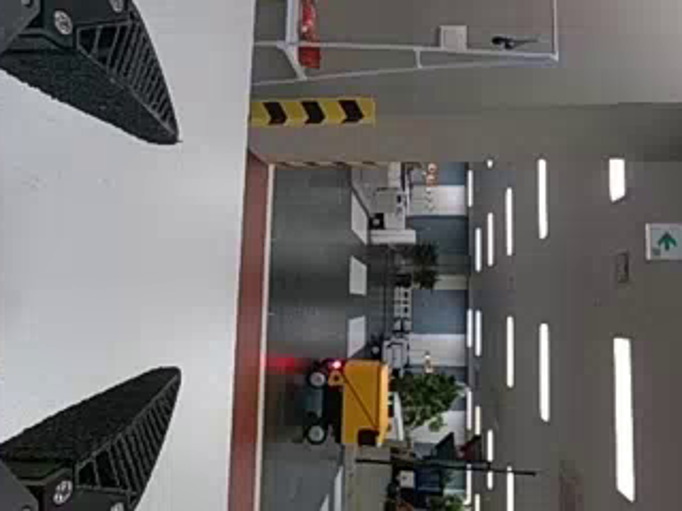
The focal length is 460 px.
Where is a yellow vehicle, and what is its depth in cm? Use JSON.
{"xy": [352, 380], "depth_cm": 428.7}
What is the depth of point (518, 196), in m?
8.089
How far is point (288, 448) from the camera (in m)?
3.873
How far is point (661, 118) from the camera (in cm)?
215.4
